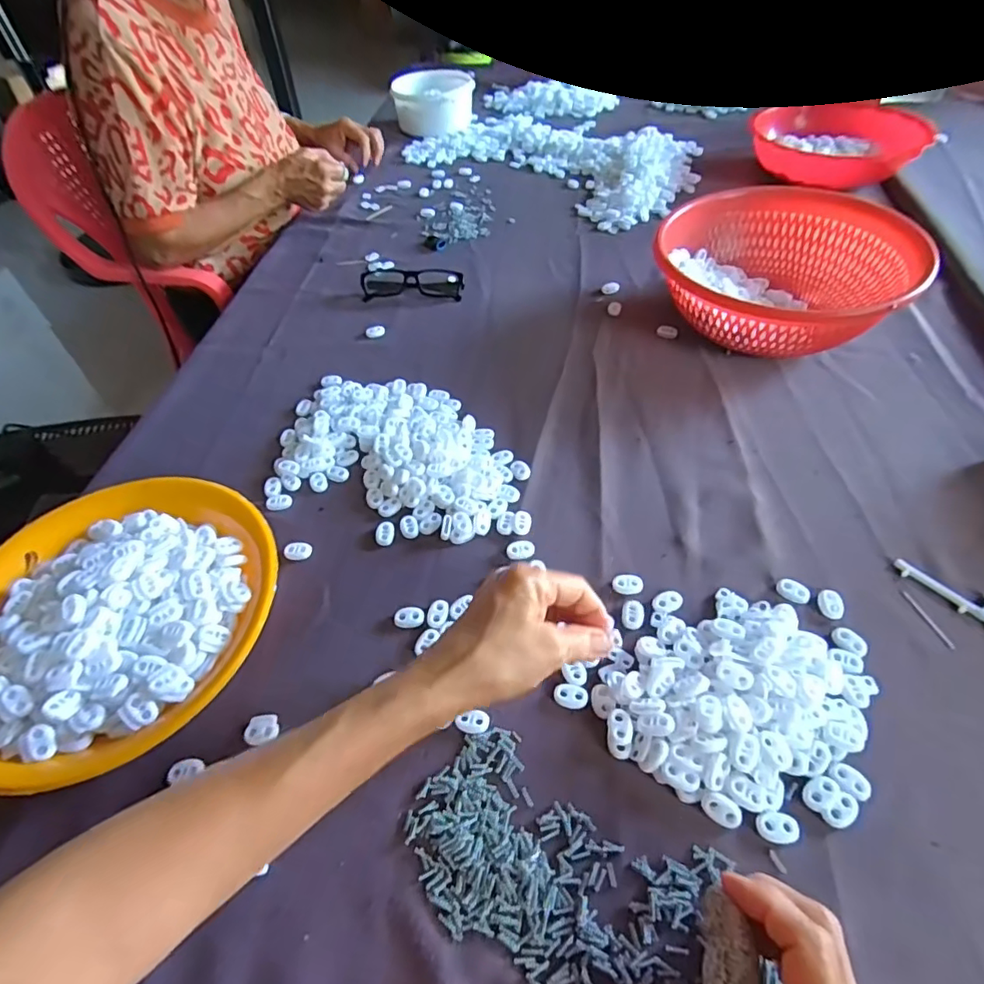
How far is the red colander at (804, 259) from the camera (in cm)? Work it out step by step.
Edge pixels: (654, 261), (939, 261)
Physical size ≈ 31.0 cm
Apparent size = 939 − 654 = 285 px
Focal length ≈ 550 px
Depth = focal length × physical size / apparent size = 550 × 31.0 / 285 = 59.8 cm
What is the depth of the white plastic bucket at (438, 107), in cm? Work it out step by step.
Edge pixels: (390, 94), (473, 94)
Physical size ≈ 16.9 cm
Apparent size = 473 − 390 = 83 px
Depth = focal length × physical size / apparent size = 550 × 16.9 / 83 = 112.0 cm
